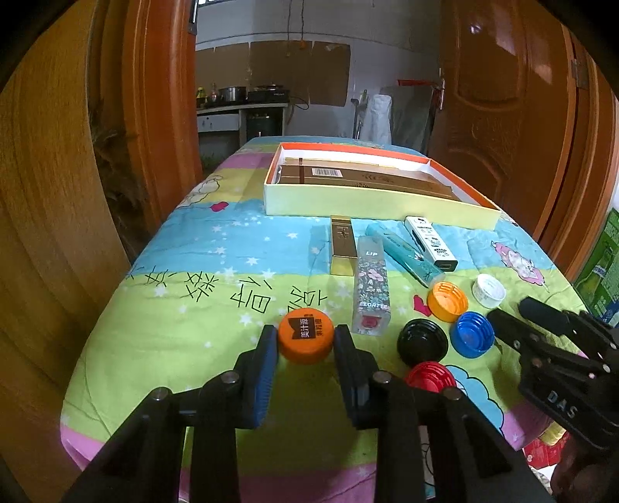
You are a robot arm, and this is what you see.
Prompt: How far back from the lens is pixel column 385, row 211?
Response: That's 23.1 centimeters.

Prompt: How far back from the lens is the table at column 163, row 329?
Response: That's 12.2 centimeters.

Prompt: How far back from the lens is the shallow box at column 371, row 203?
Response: That's 22.6 centimeters.

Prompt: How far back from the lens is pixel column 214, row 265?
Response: That's 16.9 centimeters.

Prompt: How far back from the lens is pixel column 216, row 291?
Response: That's 15.0 centimeters.

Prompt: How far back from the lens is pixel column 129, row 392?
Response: That's 8.8 centimeters.

